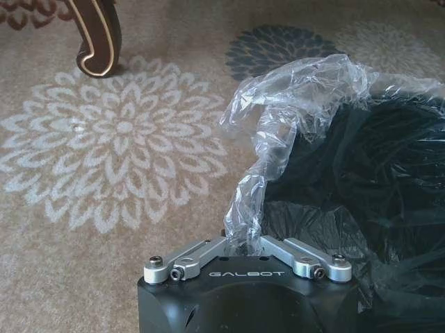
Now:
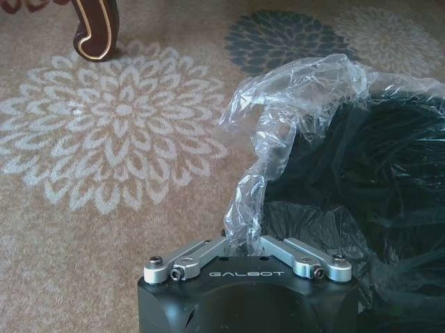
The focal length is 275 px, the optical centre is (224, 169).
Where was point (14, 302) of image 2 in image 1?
[12, 322]
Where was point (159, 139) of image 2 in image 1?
[159, 157]
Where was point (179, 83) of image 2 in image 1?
[179, 100]
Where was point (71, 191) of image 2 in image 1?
[71, 209]
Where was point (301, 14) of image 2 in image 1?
[302, 29]
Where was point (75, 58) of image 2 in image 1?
[78, 74]
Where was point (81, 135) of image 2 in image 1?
[82, 153]
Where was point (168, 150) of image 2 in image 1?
[167, 169]
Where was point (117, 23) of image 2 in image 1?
[120, 39]
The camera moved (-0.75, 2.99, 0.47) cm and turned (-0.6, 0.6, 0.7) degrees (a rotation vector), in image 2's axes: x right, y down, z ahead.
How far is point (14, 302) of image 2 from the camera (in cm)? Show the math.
Match in image 1: (12, 322)
Lens distortion: small
Without the rotation = (12, 322) rotated by (0.6, -0.6, -0.7) degrees = (11, 322)
Parallax in y = 322 - 302 = 20 px
Pixels from centre = 322 - 169 = 153 px
Depth = (focal length * move down - pixels from centre * move ahead) / parallax = (275 * 2.99 - 153 * 0.47) / 20 = (822.25 - 71.91) / 20 = 750.34 / 20 = 37.5 cm
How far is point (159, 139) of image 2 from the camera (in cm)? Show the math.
Match in image 1: (159, 157)
Lens distortion: small
Without the rotation = (159, 157) rotated by (0.6, -0.6, -0.7) degrees = (156, 155)
Parallax in y = 155 - 139 = 16 px
Pixels from centre = 155 - 169 = -14 px
Depth = (focal length * move down - pixels from centre * move ahead) / parallax = (275 * 2.99 - (-14) * 0.47) / 16 = (822.25 - (-6.58)) / 16 = 828.83 / 16 = 51.8 cm
